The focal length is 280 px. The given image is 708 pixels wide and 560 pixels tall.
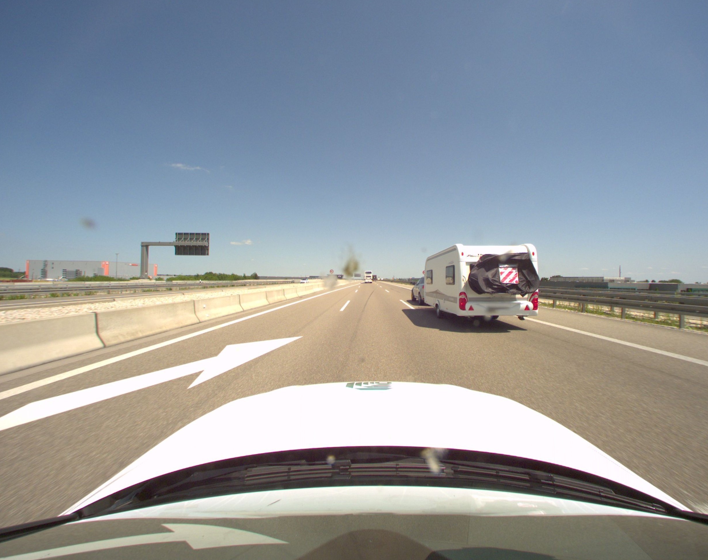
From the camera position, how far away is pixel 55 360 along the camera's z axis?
5571 millimetres

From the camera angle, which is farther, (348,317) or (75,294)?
(75,294)

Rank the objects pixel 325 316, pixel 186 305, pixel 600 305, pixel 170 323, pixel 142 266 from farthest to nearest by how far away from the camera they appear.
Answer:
pixel 142 266, pixel 600 305, pixel 325 316, pixel 186 305, pixel 170 323

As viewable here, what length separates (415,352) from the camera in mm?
5704

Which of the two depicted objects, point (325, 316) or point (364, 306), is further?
point (364, 306)

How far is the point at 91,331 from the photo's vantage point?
646 centimetres

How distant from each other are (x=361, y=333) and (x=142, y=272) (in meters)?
56.3

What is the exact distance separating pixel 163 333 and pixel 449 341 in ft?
25.7

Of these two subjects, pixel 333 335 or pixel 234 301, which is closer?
pixel 333 335

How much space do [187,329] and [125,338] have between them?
1.83 meters

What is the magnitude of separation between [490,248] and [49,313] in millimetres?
10725

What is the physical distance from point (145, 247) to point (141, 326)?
52871mm

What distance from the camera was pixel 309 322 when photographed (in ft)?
32.4

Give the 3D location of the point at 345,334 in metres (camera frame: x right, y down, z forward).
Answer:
(-0.21, 1.45, 7.66)

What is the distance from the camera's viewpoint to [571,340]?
21.3 feet

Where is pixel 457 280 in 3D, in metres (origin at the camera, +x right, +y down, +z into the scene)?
(3.07, 0.01, 8.18)

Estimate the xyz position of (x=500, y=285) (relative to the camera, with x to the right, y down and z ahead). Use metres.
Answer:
(3.38, 0.13, 6.33)

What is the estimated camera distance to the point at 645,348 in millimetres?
5700

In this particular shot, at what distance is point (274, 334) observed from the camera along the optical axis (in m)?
7.74

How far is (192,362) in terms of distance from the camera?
528cm

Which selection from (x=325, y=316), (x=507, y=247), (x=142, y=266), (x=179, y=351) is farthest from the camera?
(x=142, y=266)

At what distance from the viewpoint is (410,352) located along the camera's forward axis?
226 inches

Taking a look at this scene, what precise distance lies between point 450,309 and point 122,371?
806cm
